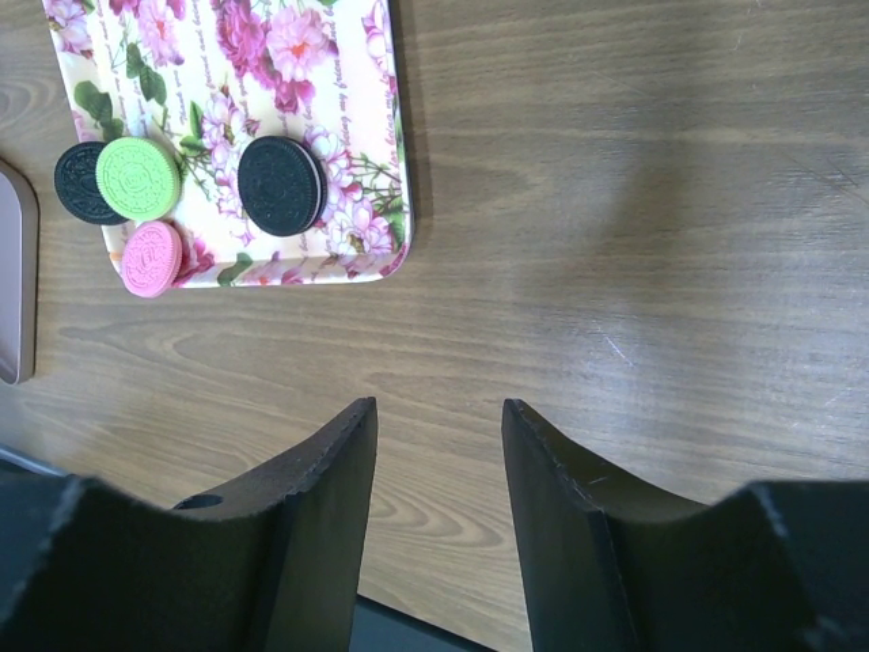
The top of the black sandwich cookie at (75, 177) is 3.4 cm above the table.
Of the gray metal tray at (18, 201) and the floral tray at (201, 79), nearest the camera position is the floral tray.
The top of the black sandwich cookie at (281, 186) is 1.7 cm above the table.
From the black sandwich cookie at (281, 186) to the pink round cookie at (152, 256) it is 10.8 cm.
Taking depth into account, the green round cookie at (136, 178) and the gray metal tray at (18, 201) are 14.7 cm apart.
